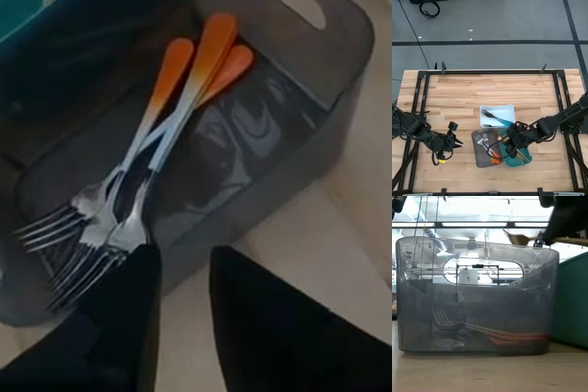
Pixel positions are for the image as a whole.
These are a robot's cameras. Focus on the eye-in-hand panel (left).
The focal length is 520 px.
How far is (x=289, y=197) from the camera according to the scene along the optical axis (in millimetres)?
275

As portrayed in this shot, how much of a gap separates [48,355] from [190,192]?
230 millimetres

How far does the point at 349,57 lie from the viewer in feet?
0.819

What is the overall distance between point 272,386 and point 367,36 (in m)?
0.182

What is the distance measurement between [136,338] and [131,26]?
0.281 metres

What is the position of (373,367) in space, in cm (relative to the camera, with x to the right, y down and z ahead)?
(2.0, 2.0, 6.2)

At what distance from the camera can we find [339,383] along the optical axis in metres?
0.058

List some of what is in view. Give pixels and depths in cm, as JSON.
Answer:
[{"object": "orange-handled forks", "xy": [156, 149], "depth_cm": 29.4}]

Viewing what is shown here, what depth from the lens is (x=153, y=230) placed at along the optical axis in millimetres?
285

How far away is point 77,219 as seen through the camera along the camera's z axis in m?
0.295

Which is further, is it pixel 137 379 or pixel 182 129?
pixel 182 129

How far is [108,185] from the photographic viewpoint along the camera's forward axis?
0.979 ft

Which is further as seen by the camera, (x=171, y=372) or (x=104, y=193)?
(x=104, y=193)

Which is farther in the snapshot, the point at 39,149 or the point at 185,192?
the point at 39,149

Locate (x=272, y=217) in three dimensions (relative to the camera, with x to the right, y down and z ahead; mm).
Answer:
(39, 11, 275)

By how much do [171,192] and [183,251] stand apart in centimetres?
4.9

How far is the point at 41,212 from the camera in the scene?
305 mm

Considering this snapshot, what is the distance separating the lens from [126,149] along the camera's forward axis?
1.020ft
